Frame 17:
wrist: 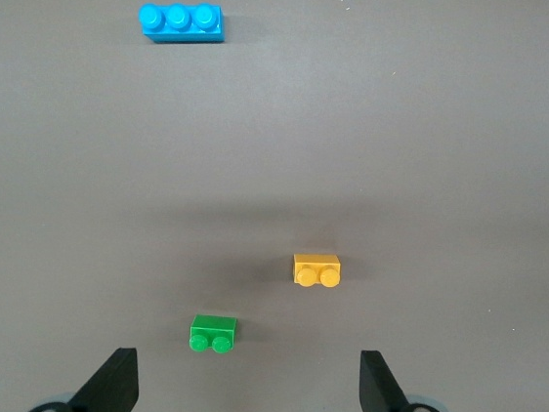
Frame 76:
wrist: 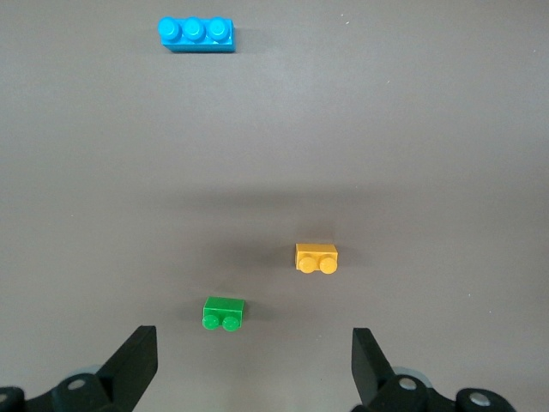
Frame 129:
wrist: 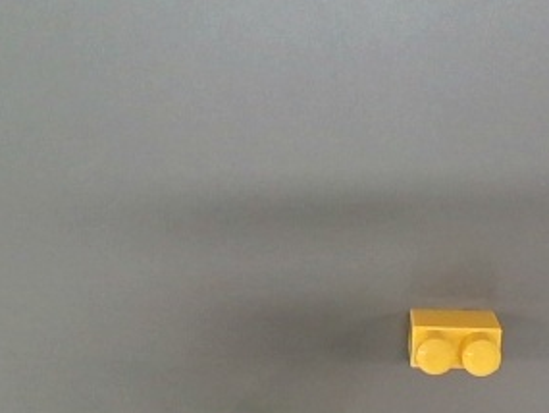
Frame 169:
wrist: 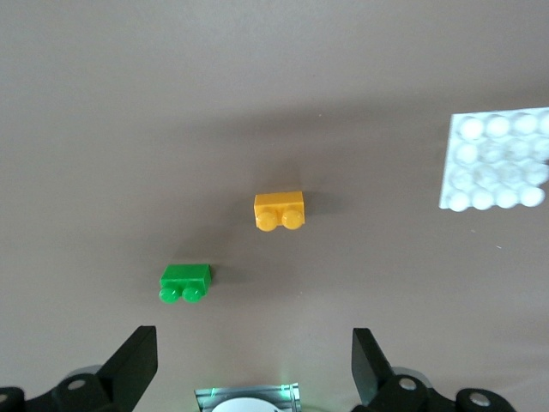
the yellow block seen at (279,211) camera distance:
41.4 cm
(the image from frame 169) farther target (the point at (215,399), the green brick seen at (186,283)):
the point at (215,399)
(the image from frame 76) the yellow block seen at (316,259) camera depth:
51.1 cm
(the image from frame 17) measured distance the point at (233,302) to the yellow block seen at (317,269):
14.5 cm
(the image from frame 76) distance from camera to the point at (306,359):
60.3 cm
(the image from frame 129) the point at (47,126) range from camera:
54.8 cm
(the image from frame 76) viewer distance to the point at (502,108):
49.6 cm
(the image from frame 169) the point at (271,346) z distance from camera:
57.1 cm
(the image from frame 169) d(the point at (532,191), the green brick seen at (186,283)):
47.5 cm
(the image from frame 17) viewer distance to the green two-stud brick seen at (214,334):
53.6 cm
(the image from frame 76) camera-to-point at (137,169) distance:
51.6 cm
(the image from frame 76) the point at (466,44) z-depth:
47.4 cm
